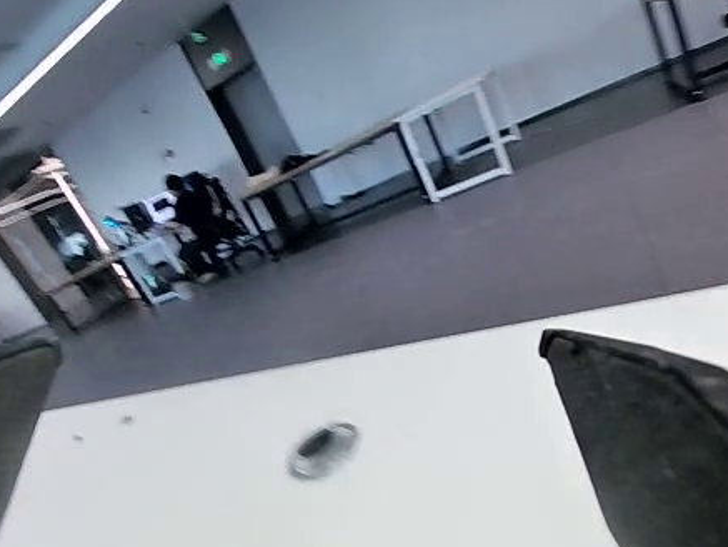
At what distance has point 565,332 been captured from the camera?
96 mm

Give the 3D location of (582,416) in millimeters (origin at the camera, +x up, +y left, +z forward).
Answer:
(-24, -37, 90)

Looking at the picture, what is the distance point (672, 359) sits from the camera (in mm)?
73

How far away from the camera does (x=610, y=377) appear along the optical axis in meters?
0.082

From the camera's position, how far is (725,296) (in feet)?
1.140

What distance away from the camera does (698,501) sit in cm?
6.5

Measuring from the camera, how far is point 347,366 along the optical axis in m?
0.480

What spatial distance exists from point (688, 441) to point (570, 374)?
0.025 m

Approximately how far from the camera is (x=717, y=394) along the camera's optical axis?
0.214ft

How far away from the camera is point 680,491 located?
6.8cm

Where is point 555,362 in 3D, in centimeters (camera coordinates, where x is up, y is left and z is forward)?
(-1.6, -3.5, 9.6)

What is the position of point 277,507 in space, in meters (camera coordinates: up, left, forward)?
(-0.163, 0.060, 0.344)

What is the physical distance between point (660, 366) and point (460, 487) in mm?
246

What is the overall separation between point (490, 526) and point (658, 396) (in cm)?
22.3

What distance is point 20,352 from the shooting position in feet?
0.260
